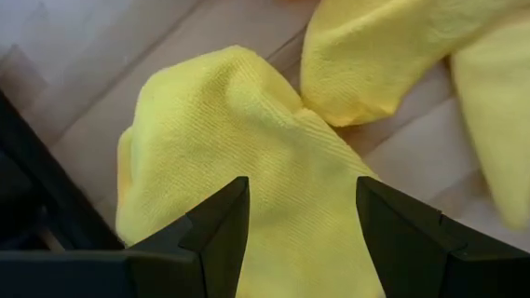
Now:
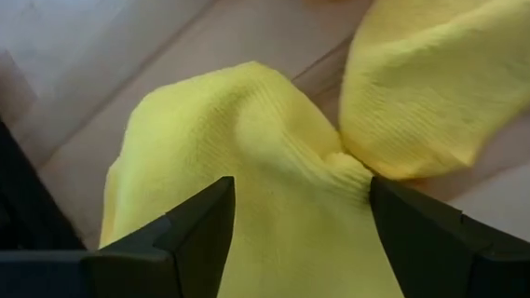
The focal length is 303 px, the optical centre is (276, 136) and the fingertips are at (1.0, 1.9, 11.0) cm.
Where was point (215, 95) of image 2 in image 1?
[209, 70]
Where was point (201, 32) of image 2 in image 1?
[190, 26]
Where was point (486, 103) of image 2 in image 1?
[398, 70]
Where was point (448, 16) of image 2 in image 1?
[368, 10]
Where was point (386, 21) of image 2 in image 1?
[328, 15]
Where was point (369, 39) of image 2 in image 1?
[317, 27]
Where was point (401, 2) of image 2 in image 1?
[338, 1]
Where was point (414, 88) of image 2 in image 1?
[350, 61]
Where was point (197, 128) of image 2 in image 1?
[197, 95]
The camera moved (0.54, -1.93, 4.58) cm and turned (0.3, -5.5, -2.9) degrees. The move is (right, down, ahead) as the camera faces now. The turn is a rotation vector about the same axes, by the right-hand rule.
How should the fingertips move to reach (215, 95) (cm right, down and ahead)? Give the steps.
Match in image 1: (209, 70)
Lens distortion: small
With the camera's turn undone = (209, 70) rotated by (-0.3, 5.5, 2.9) degrees = (242, 70)
Disparity in x = 242 − 215 = 27 px
Pixels from centre = 242 − 276 = -34 px
Depth = (focal length × move right − pixels from centre × move ahead) ÷ disparity = (303 × 0.54 − (-34) × 4.58) ÷ 27 = (163.62 − (-155.72)) ÷ 27 = 319.34 ÷ 27 = 11.8 cm
Right of the camera = (x − centre x) × depth ÷ focal length = (215 − 276) × 11.8 ÷ 303 = -2.4 cm
Down from the camera = (y − centre y) × depth ÷ focal length = (95 − 136) × 11.8 ÷ 303 = -1.6 cm
From the fingertips = (right, down, depth) − fingertips = (-2.4, -1.6, 11.8) − (1.0, 1.9, 11.0) = (-3.4, -3.5, 0.8) cm
Between the fingers? no
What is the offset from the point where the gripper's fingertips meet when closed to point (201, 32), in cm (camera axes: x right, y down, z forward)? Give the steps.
Match in image 1: (190, 26)
Lens distortion: small
With the camera's turn undone = (190, 26) rotated by (-0.3, 5.5, 2.9) degrees = (226, 27)
Disparity in x = 226 − 201 = 25 px
Pixels from centre = 226 − 276 = -50 px
Depth = (focal length × move right − pixels from centre × move ahead) ÷ disparity = (303 × 0.54 − (-50) × 4.58) ÷ 25 = (163.62 − (-229)) ÷ 25 = 392.62 ÷ 25 = 15.7 cm
Right of the camera = (x − centre x) × depth ÷ focal length = (201 − 276) × 15.7 ÷ 303 = -3.9 cm
Down from the camera = (y − centre y) × depth ÷ focal length = (32 − 136) × 15.7 ÷ 303 = -5.4 cm
From the fingertips = (right, down, depth) − fingertips = (-3.9, -5.4, 15.7) − (1.0, 1.9, 11.0) = (-4.9, -7.3, 4.7) cm
Between the fingers? no
